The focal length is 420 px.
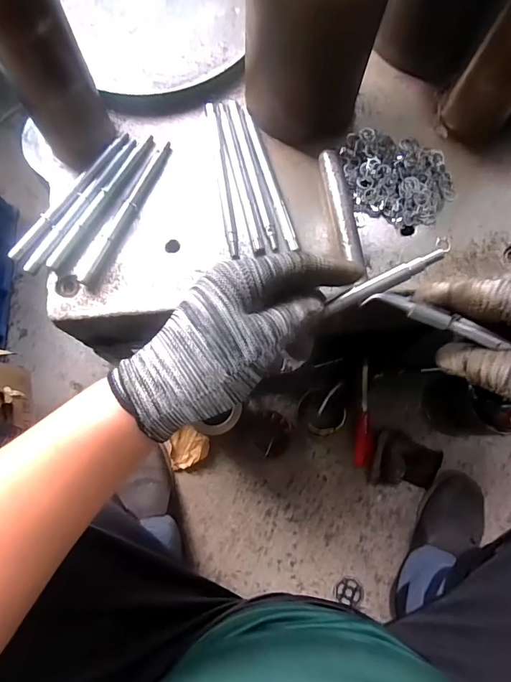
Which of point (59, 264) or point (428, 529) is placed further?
point (428, 529)

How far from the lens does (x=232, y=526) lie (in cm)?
75.0

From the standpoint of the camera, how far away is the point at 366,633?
0.35 metres

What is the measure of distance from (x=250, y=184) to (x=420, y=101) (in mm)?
205

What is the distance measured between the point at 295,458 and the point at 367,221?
1.626 ft

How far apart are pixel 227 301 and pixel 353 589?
26.98 inches

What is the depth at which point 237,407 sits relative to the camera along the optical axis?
662 millimetres

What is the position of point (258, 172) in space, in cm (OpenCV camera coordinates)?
(0.3, -16.2, 40.7)

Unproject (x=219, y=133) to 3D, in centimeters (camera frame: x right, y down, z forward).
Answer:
(-3.6, -20.4, 41.7)

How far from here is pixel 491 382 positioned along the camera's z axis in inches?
10.23

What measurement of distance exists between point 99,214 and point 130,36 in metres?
0.19

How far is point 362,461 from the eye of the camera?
0.77m

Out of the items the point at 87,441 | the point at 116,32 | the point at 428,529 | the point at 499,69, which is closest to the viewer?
the point at 87,441

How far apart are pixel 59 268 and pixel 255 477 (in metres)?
0.53

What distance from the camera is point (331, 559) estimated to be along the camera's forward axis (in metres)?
0.74

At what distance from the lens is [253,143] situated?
1.361 ft

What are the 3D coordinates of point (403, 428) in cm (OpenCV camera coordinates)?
(28.4, 16.8, 80.9)

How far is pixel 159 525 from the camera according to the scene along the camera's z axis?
2.211ft

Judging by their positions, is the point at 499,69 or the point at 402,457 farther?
the point at 402,457

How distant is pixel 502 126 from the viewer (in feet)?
1.39

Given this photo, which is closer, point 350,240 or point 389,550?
point 350,240

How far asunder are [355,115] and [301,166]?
0.09 m

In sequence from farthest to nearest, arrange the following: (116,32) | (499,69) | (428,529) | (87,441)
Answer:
(428,529) > (116,32) > (499,69) > (87,441)
